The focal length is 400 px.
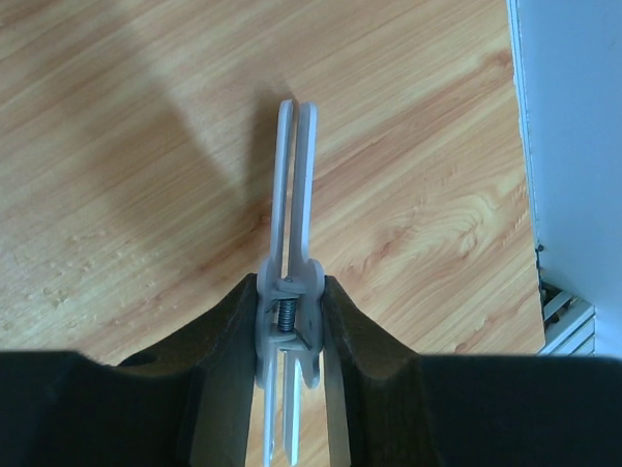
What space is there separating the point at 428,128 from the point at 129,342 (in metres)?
0.165

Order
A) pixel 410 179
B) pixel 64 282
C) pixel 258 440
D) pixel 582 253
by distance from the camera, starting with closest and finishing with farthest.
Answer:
pixel 64 282 → pixel 410 179 → pixel 258 440 → pixel 582 253

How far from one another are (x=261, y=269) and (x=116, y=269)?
57 millimetres

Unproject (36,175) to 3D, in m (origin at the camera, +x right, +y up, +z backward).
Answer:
(-0.088, 0.019, -0.127)

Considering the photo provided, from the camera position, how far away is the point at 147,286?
0.158m

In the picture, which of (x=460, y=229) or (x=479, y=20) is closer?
(x=479, y=20)

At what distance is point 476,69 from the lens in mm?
194

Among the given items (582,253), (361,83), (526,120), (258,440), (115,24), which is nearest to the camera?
(115,24)

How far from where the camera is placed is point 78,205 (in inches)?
5.36

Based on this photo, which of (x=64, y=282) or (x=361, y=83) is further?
(x=361, y=83)

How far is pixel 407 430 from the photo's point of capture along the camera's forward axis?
0.048 meters

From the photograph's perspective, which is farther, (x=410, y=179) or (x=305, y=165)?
(x=410, y=179)

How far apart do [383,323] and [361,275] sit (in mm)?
41

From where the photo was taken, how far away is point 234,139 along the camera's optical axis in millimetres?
153

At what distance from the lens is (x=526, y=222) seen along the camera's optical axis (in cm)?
26.1

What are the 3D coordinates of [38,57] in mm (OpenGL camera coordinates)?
(-80, 52, -117)

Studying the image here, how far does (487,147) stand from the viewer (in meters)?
0.218

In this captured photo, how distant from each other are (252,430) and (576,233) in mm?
278

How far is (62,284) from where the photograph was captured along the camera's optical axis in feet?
0.470

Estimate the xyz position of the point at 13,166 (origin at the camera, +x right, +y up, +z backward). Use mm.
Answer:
(-93, 21, -124)

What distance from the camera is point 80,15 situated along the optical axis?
11.7cm

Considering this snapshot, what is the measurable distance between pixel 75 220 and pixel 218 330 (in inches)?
3.16
